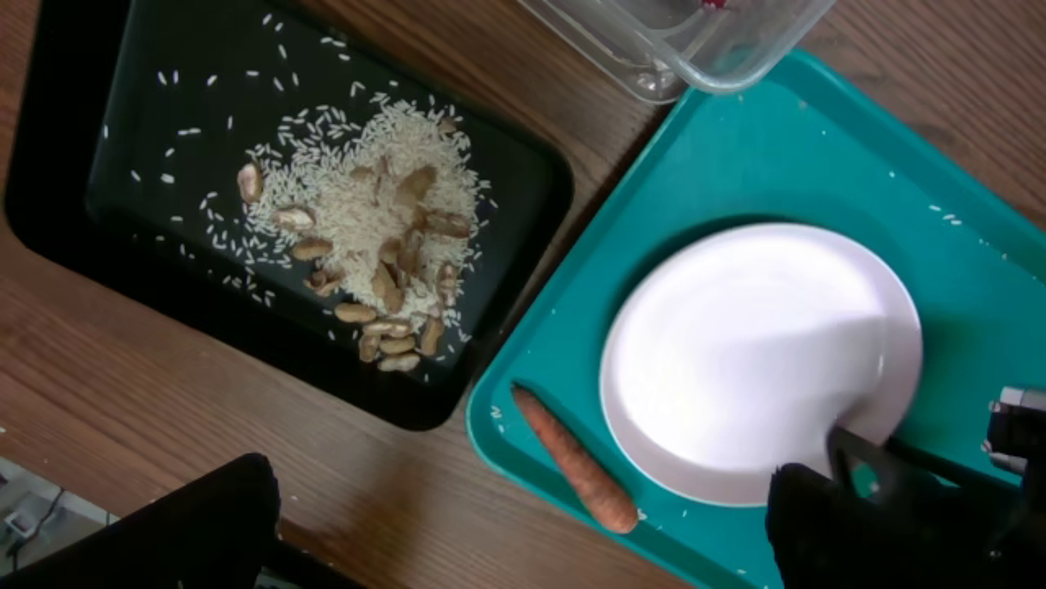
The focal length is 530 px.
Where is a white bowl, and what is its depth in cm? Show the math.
Position in the image: (764, 349)
Opposite edges: (612, 433), (903, 287)
Span in pixels = sqrt((903 - 612)**2 + (433 - 287)**2) = 326 px
Real span ~ 18.9 cm
Depth = focal length * real span / span in pixels = 530 * 18.9 / 326 = 30.7 cm
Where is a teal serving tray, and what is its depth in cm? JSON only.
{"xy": [790, 152], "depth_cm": 29.2}
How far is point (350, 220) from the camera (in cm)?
30.9
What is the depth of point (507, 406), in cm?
35.1
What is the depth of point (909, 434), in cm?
34.5
